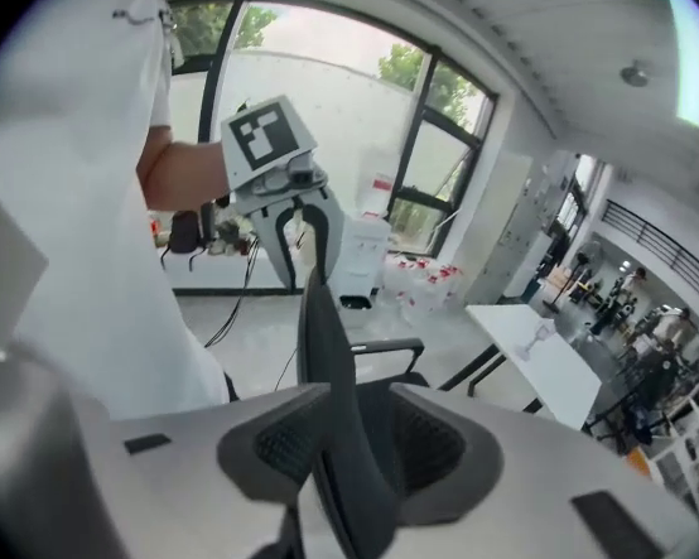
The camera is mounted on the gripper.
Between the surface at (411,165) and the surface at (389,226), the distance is 0.96 m.
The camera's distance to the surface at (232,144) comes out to 0.15 m.
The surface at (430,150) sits 1.70 m from the camera.
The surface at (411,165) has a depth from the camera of 1.78 m.
